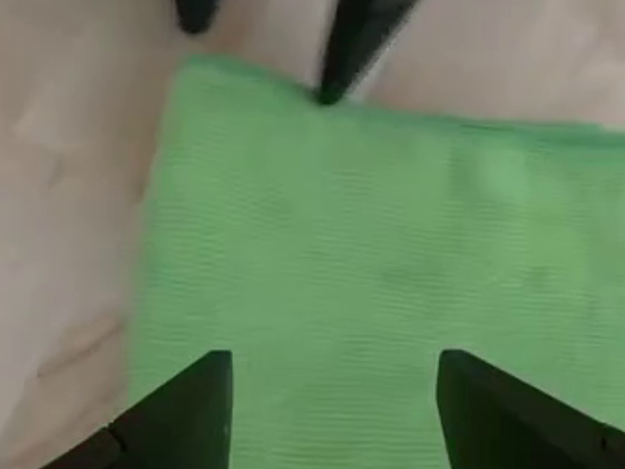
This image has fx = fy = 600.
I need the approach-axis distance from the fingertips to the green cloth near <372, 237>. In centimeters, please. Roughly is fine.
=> Approx. 9 cm.
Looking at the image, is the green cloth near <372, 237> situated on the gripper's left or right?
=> The green cloth near <372, 237>? right.
